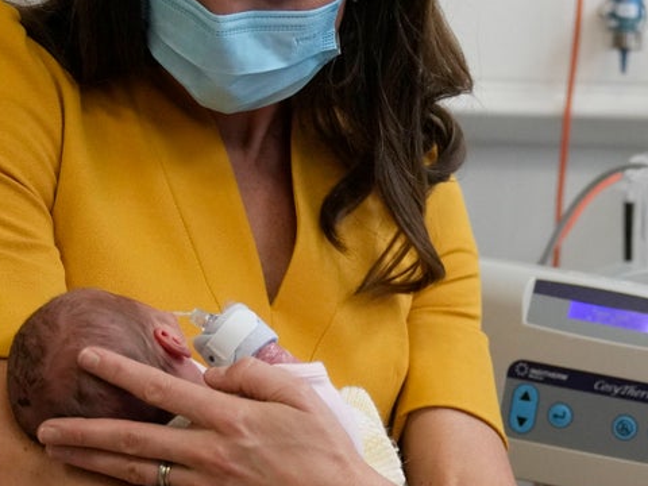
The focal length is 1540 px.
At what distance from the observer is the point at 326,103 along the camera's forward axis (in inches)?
60.7

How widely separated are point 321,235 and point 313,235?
0.01 metres

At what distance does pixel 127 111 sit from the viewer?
141cm

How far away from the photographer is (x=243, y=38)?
1.32 meters

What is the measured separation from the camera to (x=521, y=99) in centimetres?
244

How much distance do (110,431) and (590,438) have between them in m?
0.70

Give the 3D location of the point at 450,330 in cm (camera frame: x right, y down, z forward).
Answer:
(12, 8, 150)

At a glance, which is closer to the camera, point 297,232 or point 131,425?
point 131,425

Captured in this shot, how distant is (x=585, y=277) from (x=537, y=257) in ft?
2.71

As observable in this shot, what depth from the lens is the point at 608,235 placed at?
2474 mm

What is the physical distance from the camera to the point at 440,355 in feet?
4.85

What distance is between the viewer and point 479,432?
1.45 meters

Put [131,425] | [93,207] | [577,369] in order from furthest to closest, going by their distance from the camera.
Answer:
[577,369]
[93,207]
[131,425]

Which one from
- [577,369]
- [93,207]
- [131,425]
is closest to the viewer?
[131,425]

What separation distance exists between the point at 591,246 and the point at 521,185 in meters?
0.16

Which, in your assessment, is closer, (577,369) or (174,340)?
(174,340)

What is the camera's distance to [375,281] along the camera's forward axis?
145cm

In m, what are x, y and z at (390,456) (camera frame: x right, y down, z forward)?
(0.06, 0.18, 1.32)

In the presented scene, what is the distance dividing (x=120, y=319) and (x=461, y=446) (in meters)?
0.40

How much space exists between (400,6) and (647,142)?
109 cm

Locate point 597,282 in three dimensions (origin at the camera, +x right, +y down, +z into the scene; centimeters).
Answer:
(30, 4, 166)

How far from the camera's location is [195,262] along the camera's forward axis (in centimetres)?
139

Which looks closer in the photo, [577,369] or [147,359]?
[147,359]
